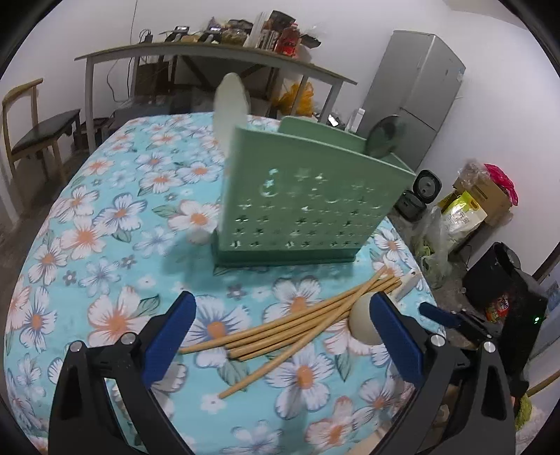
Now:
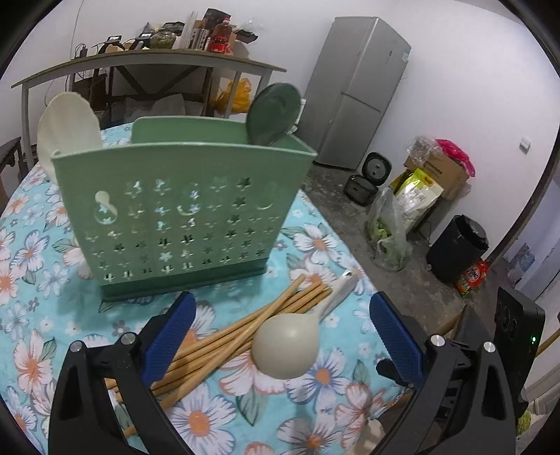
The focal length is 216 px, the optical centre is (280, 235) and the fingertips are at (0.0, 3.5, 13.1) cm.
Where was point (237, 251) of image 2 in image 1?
[343, 239]
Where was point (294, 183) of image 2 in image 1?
[397, 193]
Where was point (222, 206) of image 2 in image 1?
[352, 200]
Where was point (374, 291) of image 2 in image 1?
[429, 290]
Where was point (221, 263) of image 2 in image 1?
[329, 246]
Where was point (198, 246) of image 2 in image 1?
[322, 229]
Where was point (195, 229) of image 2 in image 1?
[327, 214]
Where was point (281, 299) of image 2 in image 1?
[370, 282]
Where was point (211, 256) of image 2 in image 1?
[325, 239]
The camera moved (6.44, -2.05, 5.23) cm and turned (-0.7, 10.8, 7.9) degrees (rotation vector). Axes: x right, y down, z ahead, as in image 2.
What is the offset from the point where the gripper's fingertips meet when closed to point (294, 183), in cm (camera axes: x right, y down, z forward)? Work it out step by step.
In image 1: (397, 193)
Lens distortion: too large to triangulate
Estimated depth ~ 16.0 cm
Right of the camera ~ 1.1 cm
Down from the camera ~ -4.0 cm
Offset = (right, down, depth) - fingertips = (1.1, -4.0, 16.0) - (0.0, 3.5, 13.1) = (1.1, -7.5, 2.9) cm
Between the fingers? no
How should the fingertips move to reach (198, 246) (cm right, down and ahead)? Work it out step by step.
In image 1: (322, 229)
Lens distortion: small
Corrected for the turn = (322, 229) rotated by (0.7, -10.8, -7.9) degrees = (280, 224)
Shift in x = 280 - 198 = 82 px
Pixels from centre = 280 - 280 = 0 px
Depth = (focal length * move right - pixels from centre * move ahead) / shift = (216 * 6.44 - 0 * 5.23) / 82 = (1391.04 - 0) / 82 = 1391.04 / 82 = 17.0 cm
Right of the camera ~ -6.7 cm
Down from the camera ~ 0.9 cm
Offset = (right, down, depth) - fingertips = (-6.7, 0.9, 17.0) - (0.0, 3.5, 13.1) = (-6.7, -2.6, 3.9) cm
Between the fingers? no
